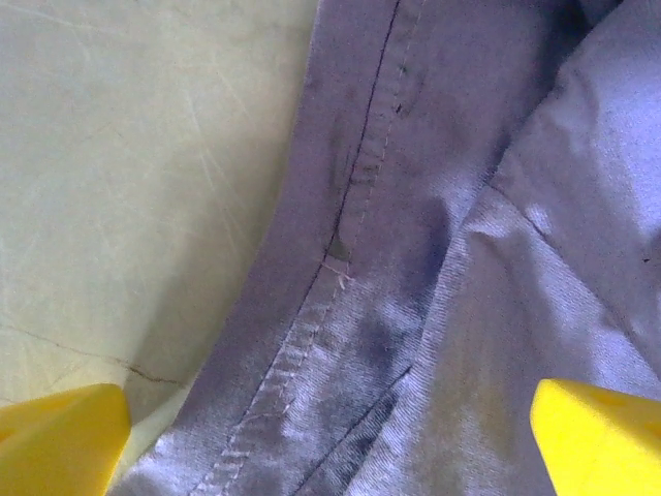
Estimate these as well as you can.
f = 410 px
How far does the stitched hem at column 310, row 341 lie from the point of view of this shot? 97 mm
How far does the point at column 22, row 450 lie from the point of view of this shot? 63 mm
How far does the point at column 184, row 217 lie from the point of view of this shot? 89 mm
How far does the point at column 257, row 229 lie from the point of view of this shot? 93 mm
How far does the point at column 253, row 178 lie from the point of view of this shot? 91 mm
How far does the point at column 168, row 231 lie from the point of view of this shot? 89 mm
